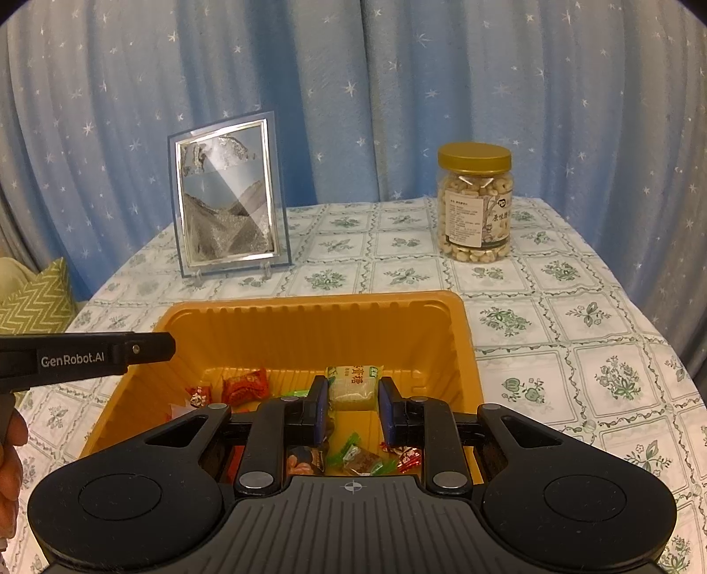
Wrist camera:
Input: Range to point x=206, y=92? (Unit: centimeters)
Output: Roughly 54.5 cm
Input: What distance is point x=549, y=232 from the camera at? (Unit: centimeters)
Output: Roughly 43.5 cm
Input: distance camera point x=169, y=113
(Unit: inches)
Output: Roughly 22.1 in
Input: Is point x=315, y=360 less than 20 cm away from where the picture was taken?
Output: No
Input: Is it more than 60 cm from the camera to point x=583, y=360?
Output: No
